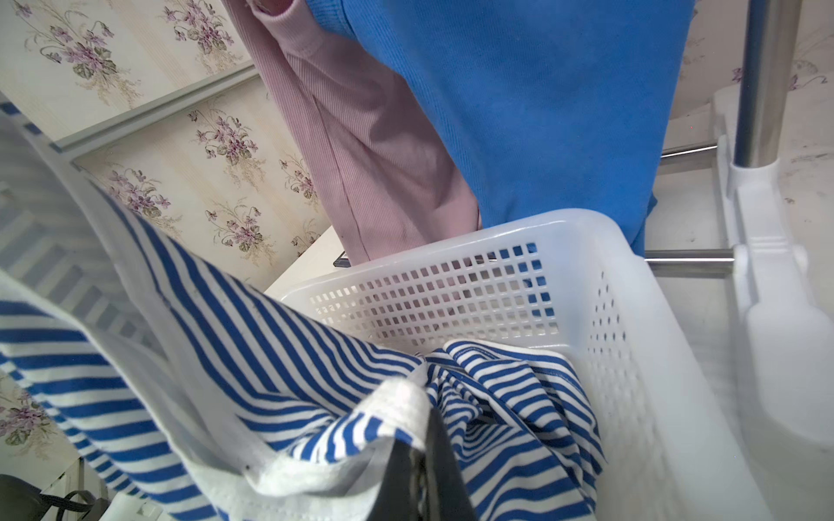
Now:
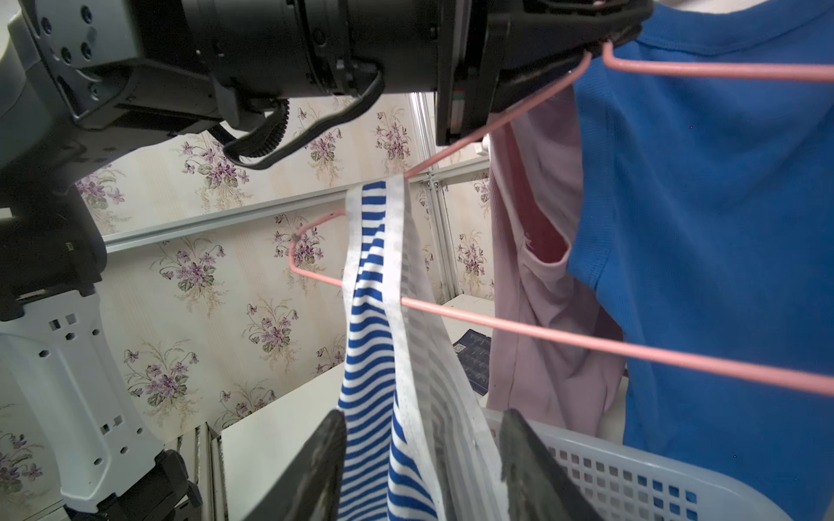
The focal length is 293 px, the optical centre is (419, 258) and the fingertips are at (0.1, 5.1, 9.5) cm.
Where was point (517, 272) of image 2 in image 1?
[294, 73]
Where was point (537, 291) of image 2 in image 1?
[334, 96]
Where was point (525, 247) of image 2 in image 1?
[257, 10]
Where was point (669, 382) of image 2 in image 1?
[490, 141]
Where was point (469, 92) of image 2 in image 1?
out of view
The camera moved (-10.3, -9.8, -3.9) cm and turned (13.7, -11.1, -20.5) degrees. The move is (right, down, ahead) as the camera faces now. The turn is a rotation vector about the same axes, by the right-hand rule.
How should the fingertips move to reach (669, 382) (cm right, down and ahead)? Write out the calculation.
Same point in image 1: (490, 141)
Lens distortion: small, but non-square pixels can throw off triangulation
Depth by eye ≈ 24.5 cm
Right of the camera ≈ 21.0 cm
Down from the camera ≈ 9.7 cm
Offset = (right, down, depth) − fingertips = (21.0, 9.7, 24.5) − (0.1, 5.1, 9.5) = (20.9, 4.6, 15.0) cm
Is that point where the fingertips would close? no
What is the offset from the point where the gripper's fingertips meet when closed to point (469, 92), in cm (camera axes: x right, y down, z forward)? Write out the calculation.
Same point in image 1: out of view, so can't triangulate
Depth by eye ≈ 14.4 cm
Right of the camera ≈ 2.4 cm
Down from the camera ≈ -7.6 cm
Offset = (right, down, depth) − fingertips = (2.4, -7.6, 14.4) − (0.1, 5.1, 9.5) = (2.3, -12.7, 4.9) cm
Is that point where the fingertips would close? no
